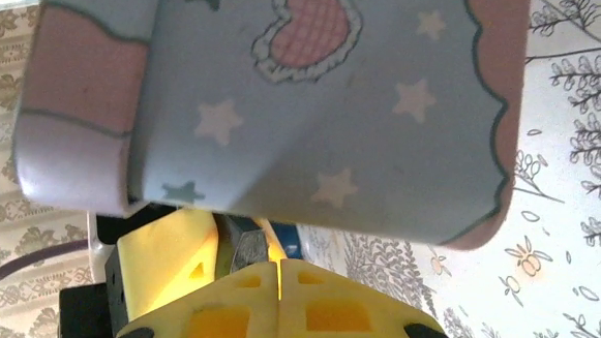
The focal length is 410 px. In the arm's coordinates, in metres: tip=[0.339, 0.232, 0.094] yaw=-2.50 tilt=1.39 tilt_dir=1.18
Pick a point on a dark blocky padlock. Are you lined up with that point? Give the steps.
Dark blocky padlock: pixel (247, 247)
Going straight down, the gripper lands at: (582, 205)
Error right in the picture ≈ -0.016 m
Error up in the picture ≈ -0.019 m
Picture right, in the arm's axes = (cos(yaw), sin(yaw)) = (cos(-2.50), sin(-2.50)) = (-0.801, -0.598)
Picture up, in the arm's axes = (-sin(yaw), cos(yaw)) = (0.598, -0.801)
Move = error right × picture right + error up × picture up = -0.016 × (-0.801, -0.598) + (-0.019) × (0.598, -0.801) = (0.001, 0.025) m
New position = tip + move = (0.339, 0.232) + (0.001, 0.025) = (0.340, 0.257) m
Distance to move = √(0.001² + 0.025²) = 0.025 m
Lined up (within 0.02 m)? 0.025 ≥ 0.02, so no
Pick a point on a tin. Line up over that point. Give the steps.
Tin: pixel (301, 55)
Going straight down, the gripper lands at: (582, 205)
Error right in the picture ≈ -0.020 m
Error up in the picture ≈ 0.051 m
Picture right, in the arm's axes = (cos(yaw), sin(yaw)) = (cos(-2.50), sin(-2.50)) = (-0.801, -0.598)
Picture up, in the arm's axes = (-sin(yaw), cos(yaw)) = (0.598, -0.801)
Move = error right × picture right + error up × picture up = -0.020 × (-0.801, -0.598) + 0.051 × (0.598, -0.801) = (0.047, -0.029) m
New position = tip + move = (0.339, 0.232) + (0.047, -0.029) = (0.386, 0.203) m
Distance to move = √(0.047² + (-0.029)²) = 0.055 m
Lined up before moving (within 0.02 m)? 0.055 ≥ 0.02, so no
